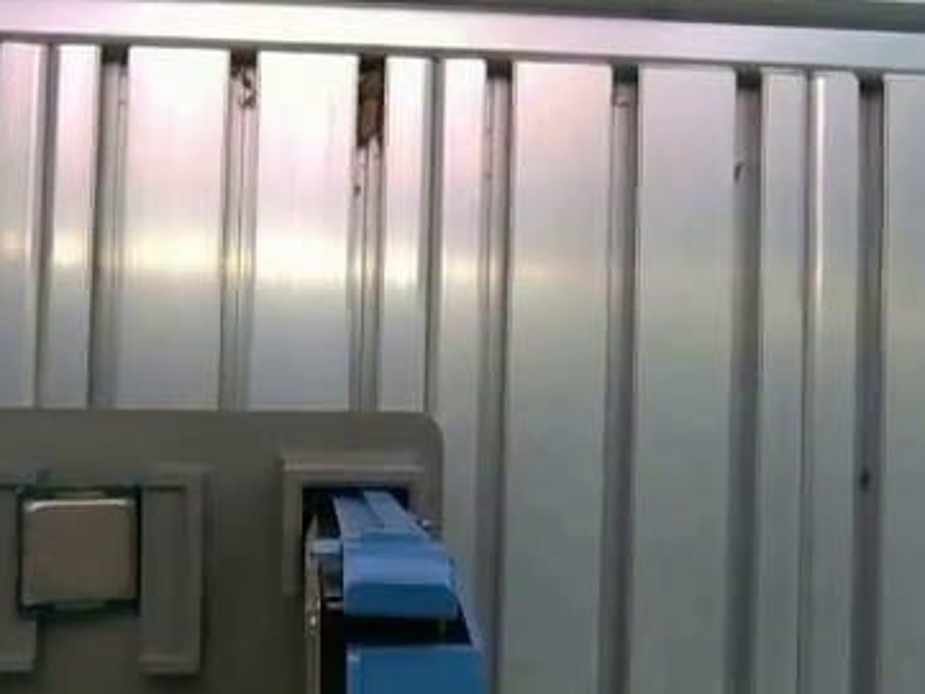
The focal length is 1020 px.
Would tapping the small square processor chip @ [80, 546] from the left move it closer to the middle of the image? -> Yes
Suppose the picture is shown in a mirror. Does the small square processor chip @ [80, 546] then appear on the left? -> No
In a depth visualization where nearer surfaces are drawn brighter, which would appear darker, the small square processor chip @ [80, 546] or the disk @ [408, 692]? -> The small square processor chip
